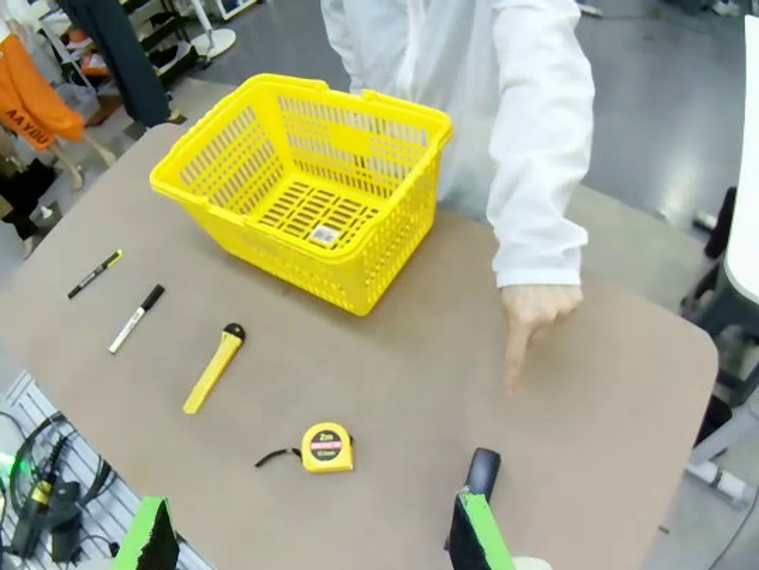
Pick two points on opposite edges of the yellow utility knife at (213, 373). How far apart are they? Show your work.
Actual size ≈ 14.2 cm
Edges: (192, 414), (239, 324)
Apparent size = √((239 - 192)² + (414 - 324)²) = 102 px
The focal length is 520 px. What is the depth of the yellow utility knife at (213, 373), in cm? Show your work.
Depth = focal length × actual size / apparent size = 520 × 14.2 / 102 = 72.4 cm
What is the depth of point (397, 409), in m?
0.619
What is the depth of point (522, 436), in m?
0.560
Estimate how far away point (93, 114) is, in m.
2.939
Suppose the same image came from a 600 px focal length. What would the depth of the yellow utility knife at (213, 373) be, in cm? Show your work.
Depth = focal length × actual size / apparent size = 600 × 14.2 / 102 = 83.5 cm
